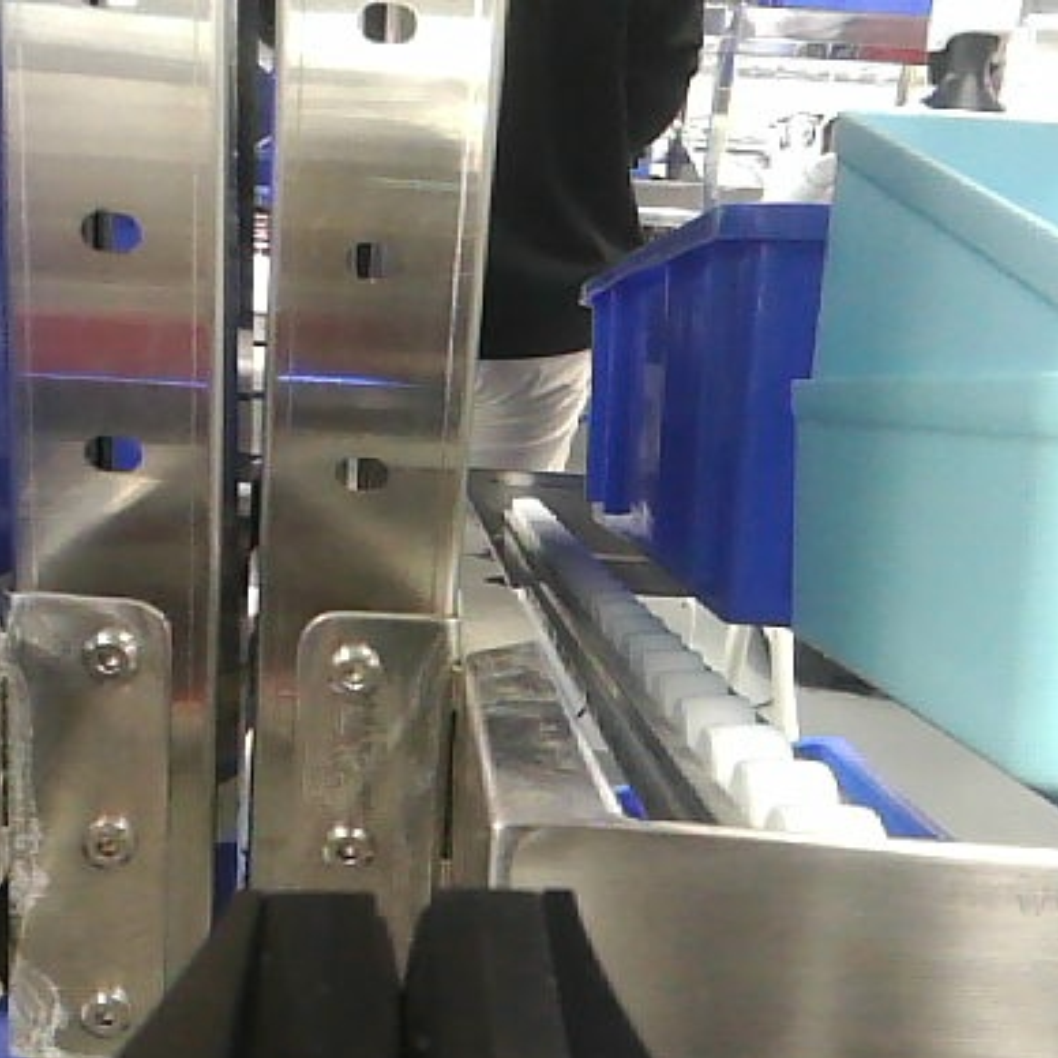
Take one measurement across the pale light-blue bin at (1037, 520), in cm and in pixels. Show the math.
True size ≈ 9.4 cm
Edges: (1037, 374), (1037, 783)
Size in the image = 783 − 374 = 409 px
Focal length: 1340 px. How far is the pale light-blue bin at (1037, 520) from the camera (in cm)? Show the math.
Depth = focal length × true size ÷ size in the image = 1340 × 9.4 ÷ 409 = 30.8 cm
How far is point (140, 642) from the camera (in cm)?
33.2
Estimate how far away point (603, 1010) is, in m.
0.096
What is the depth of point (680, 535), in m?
0.648
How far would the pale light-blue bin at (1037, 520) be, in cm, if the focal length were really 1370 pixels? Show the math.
Depth = focal length × true size ÷ size in the image = 1370 × 9.4 ÷ 409 = 31.5 cm
